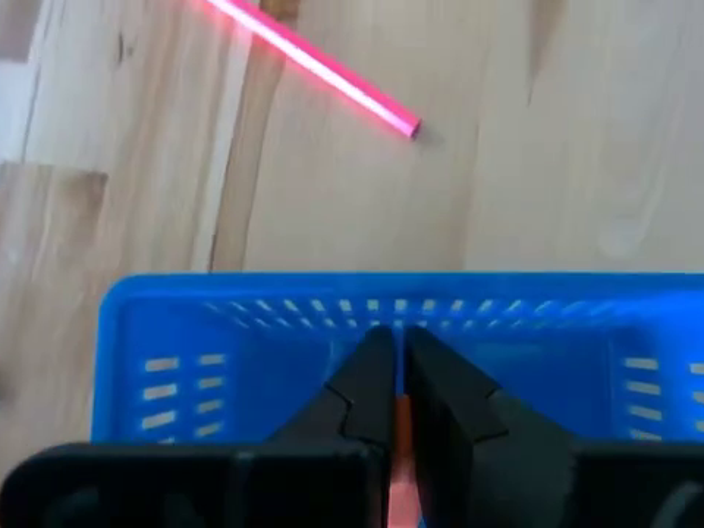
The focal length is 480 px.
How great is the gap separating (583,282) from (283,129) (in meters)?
0.116

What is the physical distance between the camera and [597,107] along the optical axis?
16.5cm

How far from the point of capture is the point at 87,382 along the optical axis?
0.531 ft

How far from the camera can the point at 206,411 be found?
0.138 m

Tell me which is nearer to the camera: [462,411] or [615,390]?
[462,411]

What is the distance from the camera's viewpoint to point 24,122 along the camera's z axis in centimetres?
17.8

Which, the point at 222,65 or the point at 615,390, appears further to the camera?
the point at 222,65

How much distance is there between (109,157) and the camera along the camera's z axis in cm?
17.4

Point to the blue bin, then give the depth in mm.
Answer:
[533,376], 151 mm

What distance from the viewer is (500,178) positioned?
0.163 meters

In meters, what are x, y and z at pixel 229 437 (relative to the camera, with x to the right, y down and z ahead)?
(-0.039, 0.055, 0.151)

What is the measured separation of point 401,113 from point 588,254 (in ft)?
0.261

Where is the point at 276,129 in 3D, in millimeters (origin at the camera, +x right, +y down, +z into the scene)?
(-27, -48, 171)

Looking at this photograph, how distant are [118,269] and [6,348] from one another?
0.047 m

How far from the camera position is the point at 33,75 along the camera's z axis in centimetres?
18.1

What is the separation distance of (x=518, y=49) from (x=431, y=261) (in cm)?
8.4

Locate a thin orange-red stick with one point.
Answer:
(399, 458)

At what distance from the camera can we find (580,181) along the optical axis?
6.36 inches

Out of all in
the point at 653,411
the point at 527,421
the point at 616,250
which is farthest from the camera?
the point at 616,250
